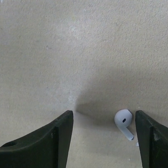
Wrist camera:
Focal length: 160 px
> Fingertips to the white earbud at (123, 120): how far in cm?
1.9 centimeters
